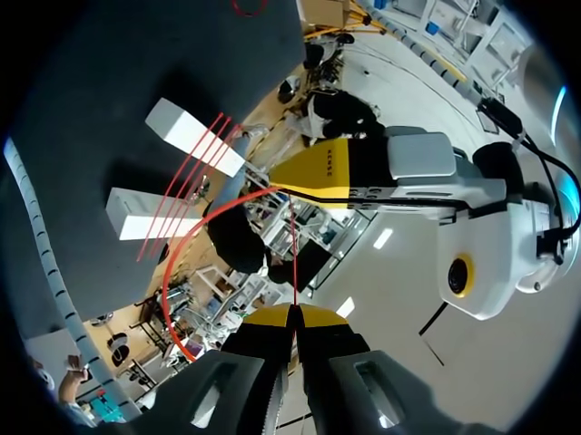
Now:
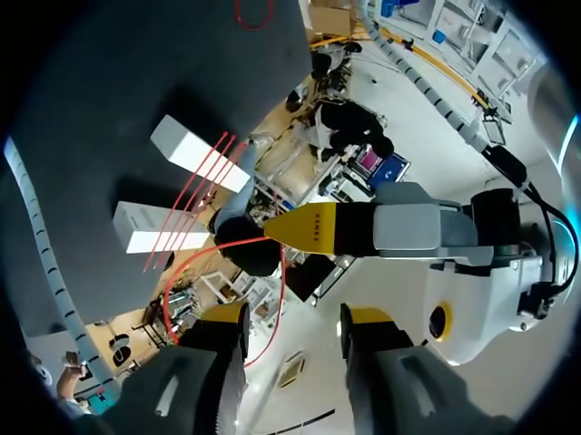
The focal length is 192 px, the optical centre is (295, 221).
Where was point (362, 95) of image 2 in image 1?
[355, 86]
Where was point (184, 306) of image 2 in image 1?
[181, 302]
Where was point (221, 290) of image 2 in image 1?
[216, 284]
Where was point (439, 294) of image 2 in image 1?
[455, 248]
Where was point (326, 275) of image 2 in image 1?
[320, 266]
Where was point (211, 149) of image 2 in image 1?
[207, 130]
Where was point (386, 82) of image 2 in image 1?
[378, 72]
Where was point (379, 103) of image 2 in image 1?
[372, 94]
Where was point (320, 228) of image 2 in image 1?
[333, 163]
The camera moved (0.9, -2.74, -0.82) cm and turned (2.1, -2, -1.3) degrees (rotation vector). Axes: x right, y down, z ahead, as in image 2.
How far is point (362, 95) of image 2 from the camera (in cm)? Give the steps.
Same point in image 1: (355, 86)
Lens distortion: too large to triangulate
Depth ≈ 242.4 cm
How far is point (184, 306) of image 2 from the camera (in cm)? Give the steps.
Same point in image 1: (181, 302)
Lens distortion: too large to triangulate
Depth ≈ 219.8 cm
